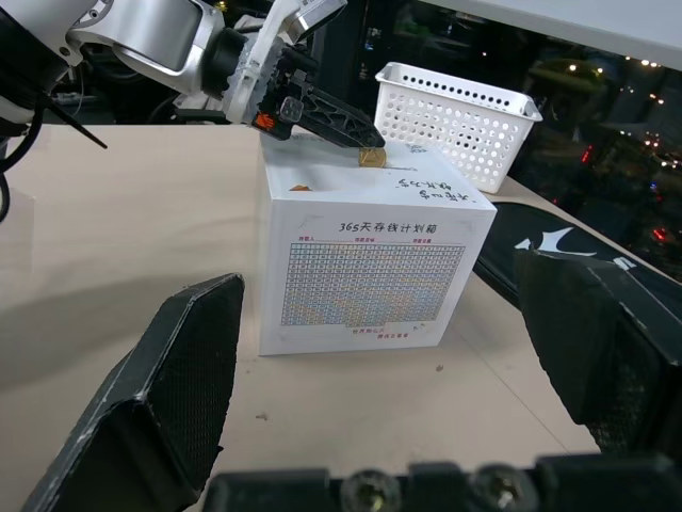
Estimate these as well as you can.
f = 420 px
Of the two, the spot at pixel (369,191) and the spot at pixel (150,490), which is closest to the camera? Answer in a sentence.
=> In this photo, of the spot at pixel (369,191) and the spot at pixel (150,490), the one closer to the camera is the spot at pixel (150,490).
How far back from the lens is the spot at pixel (195,451), in centimeters? Answer in a sentence.
=> The range from the camera to the spot at pixel (195,451) is 7.1 cm.
I wonder if the spot at pixel (468,356) is further away from the camera than the spot at pixel (665,435).
=> yep
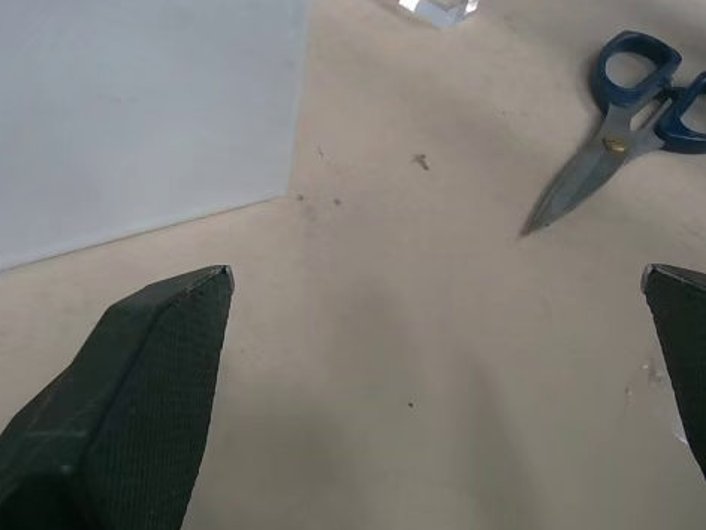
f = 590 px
Of the two, the spot at pixel (670,150) and the spot at pixel (44,80), which is closest to the camera? Answer in a sentence.
=> In this photo, of the spot at pixel (670,150) and the spot at pixel (44,80), the one closer to the camera is the spot at pixel (44,80).
How far back from the lens is the spot at pixel (479,322), in centimeters? Answer in a sentence.
=> The range from the camera to the spot at pixel (479,322) is 17.3 cm.
I wonder if the spot at pixel (703,32) is further away from the camera than the spot at pixel (531,379).
=> yep
